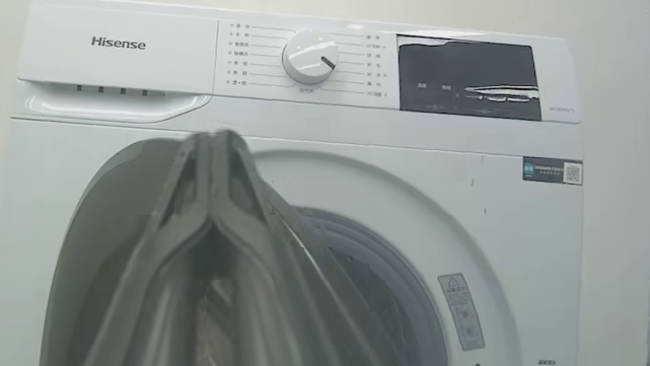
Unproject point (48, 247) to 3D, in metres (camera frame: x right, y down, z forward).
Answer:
(-0.272, 0.067, 0.464)

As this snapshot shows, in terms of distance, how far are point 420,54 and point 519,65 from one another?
0.11 meters

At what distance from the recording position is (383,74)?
543mm

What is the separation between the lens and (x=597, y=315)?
1.32 m

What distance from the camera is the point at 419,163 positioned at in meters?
0.54

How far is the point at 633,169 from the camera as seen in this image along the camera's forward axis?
1.29 metres

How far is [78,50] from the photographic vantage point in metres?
0.46

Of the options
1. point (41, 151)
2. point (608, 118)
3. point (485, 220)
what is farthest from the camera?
point (608, 118)

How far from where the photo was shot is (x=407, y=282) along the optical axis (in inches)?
22.17

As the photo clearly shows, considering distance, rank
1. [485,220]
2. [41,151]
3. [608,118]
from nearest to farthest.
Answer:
1. [41,151]
2. [485,220]
3. [608,118]

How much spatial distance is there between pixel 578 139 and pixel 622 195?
2.730 ft

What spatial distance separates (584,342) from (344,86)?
1.07m

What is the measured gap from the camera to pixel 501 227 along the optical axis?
56.2 centimetres

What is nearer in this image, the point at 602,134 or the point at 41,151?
the point at 41,151

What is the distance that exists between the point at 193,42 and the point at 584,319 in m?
1.19

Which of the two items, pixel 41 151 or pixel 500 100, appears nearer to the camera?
pixel 41 151

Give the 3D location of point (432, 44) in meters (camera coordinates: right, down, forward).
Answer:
(0.118, -0.155, 0.563)

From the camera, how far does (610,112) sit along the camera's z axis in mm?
1264

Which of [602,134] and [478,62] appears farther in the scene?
[602,134]

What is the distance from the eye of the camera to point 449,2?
1.14 m

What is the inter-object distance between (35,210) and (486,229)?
45.7 centimetres

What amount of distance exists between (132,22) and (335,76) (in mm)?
222

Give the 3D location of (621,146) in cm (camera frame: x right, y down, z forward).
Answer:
(68.4, -9.2, 128.1)
